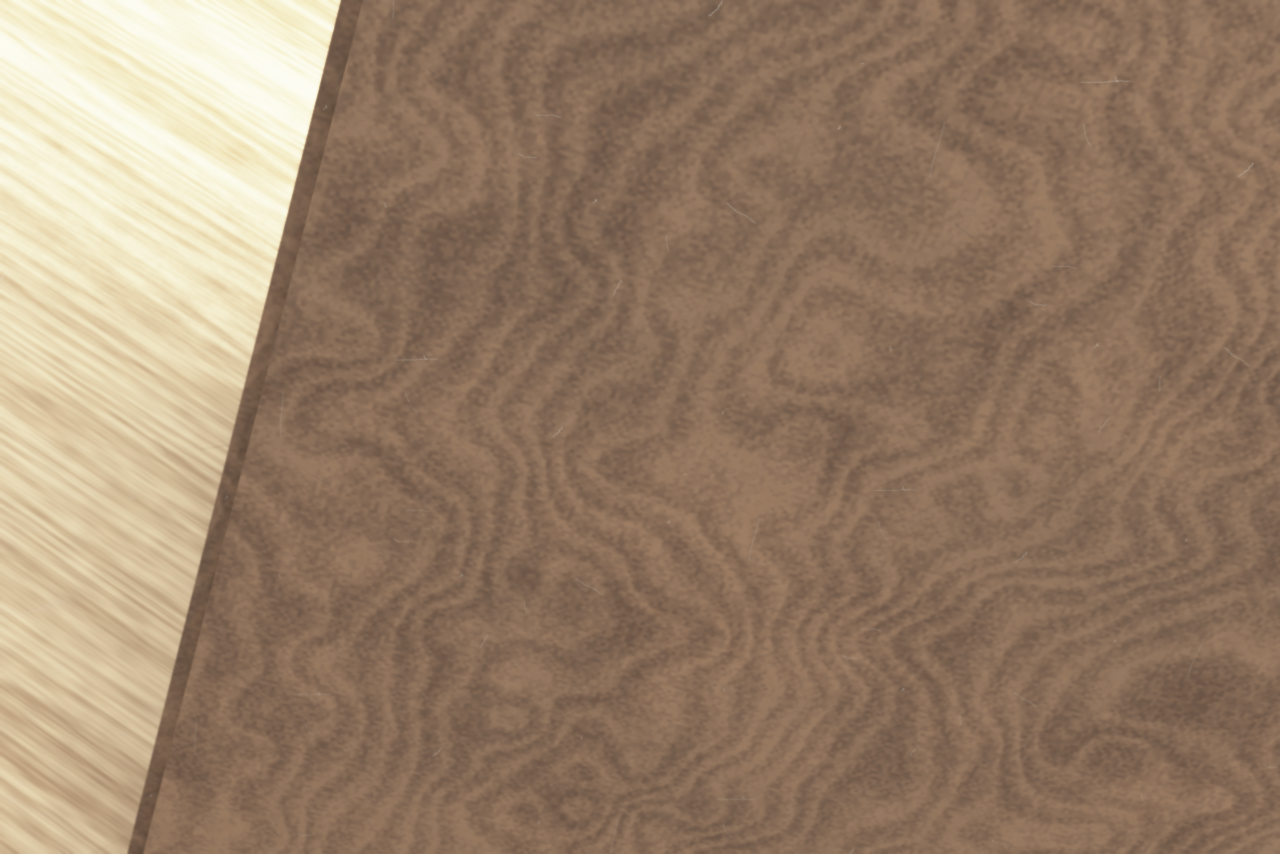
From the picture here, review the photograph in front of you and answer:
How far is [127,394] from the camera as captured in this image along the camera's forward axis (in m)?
0.81

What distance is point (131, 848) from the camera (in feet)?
1.60

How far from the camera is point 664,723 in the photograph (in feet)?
1.46

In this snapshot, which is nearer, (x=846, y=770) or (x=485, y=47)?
(x=485, y=47)

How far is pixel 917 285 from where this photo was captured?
1.229 ft

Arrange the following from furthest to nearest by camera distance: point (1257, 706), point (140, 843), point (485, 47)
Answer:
point (140, 843) > point (1257, 706) > point (485, 47)

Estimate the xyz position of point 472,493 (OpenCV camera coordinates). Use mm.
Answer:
(-31, 12, 409)

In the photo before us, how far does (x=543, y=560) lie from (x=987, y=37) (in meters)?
0.14

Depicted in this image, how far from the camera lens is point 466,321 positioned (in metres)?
0.38

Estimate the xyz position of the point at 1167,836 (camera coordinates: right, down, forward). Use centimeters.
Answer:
(11.0, 8.6, 46.0)

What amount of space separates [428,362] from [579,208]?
0.04m

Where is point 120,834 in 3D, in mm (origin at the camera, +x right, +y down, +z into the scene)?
(-157, 124, 667)

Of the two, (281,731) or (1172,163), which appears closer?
(1172,163)

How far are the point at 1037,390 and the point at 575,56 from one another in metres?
0.10

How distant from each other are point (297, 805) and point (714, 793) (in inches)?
3.50

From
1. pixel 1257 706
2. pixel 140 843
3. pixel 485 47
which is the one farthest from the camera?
pixel 140 843

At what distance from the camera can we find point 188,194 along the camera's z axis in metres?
0.91

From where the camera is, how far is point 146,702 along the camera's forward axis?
27.85 inches

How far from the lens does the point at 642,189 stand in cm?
36.5

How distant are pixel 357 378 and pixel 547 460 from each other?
0.04 metres

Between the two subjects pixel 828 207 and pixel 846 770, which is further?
pixel 846 770

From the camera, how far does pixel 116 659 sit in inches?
28.23

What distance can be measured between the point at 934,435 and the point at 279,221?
1.864ft
